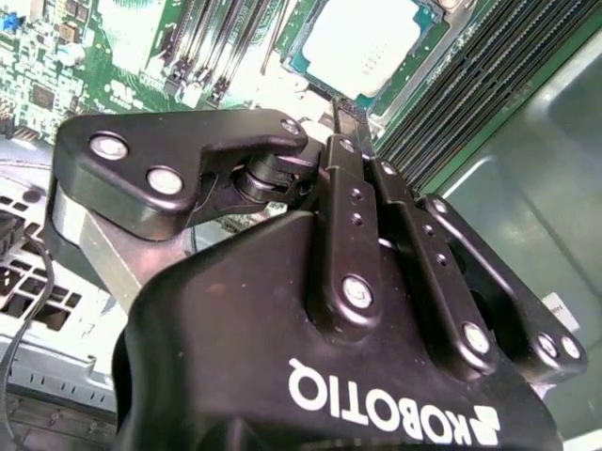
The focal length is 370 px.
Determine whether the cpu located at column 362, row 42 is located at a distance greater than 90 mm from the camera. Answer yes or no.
yes
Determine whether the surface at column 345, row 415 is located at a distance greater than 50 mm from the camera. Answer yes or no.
yes
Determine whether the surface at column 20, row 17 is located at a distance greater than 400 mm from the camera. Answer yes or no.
no
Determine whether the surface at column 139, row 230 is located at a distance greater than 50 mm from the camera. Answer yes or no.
yes
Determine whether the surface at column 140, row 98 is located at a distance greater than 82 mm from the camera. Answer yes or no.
yes
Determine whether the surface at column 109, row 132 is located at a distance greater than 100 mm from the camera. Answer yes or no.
no
